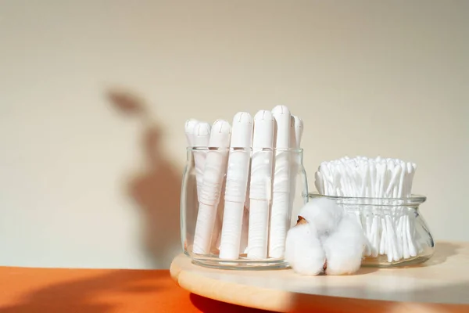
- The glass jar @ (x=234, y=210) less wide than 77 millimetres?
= no
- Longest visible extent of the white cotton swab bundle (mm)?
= 87
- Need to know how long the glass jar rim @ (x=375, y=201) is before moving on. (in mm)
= 82
